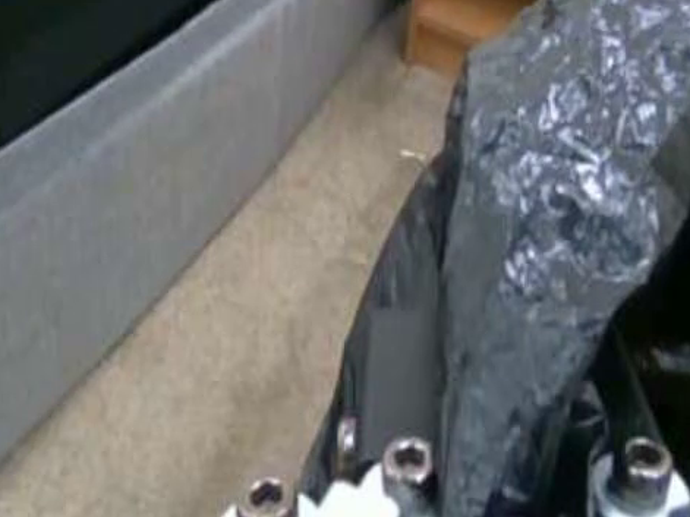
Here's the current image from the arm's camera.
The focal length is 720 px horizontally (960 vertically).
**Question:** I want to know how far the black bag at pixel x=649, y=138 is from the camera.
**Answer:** Around 10.2 centimetres.

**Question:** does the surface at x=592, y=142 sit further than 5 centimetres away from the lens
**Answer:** Yes.

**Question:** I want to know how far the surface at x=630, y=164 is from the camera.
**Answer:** Around 10.1 centimetres.

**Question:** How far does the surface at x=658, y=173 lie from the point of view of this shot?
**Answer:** Around 10.2 centimetres.

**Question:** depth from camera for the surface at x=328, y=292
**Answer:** Around 79.3 centimetres.

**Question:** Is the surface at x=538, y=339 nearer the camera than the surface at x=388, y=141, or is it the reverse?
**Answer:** The surface at x=538, y=339.

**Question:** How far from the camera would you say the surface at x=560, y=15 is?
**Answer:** Around 12.3 centimetres.

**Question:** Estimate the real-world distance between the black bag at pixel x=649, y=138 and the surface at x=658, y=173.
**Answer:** Around 0.4 centimetres.

